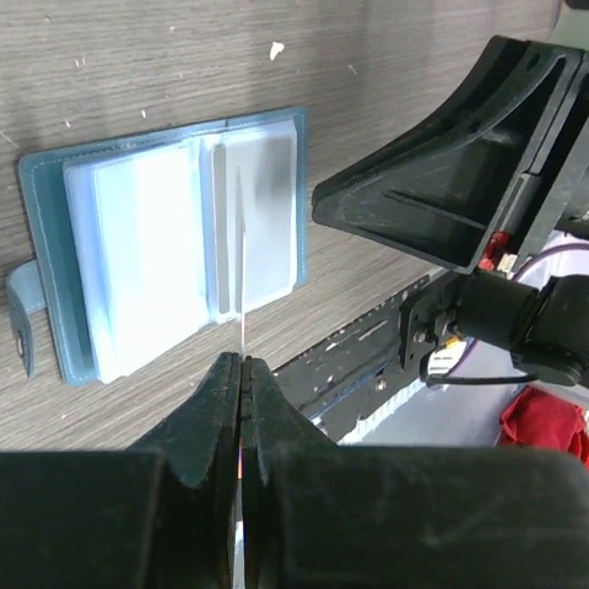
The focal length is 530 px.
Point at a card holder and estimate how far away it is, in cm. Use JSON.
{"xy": [147, 201], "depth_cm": 22.3}
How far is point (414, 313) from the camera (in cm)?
44.5
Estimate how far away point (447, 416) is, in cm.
60.7
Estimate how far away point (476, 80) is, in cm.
24.9
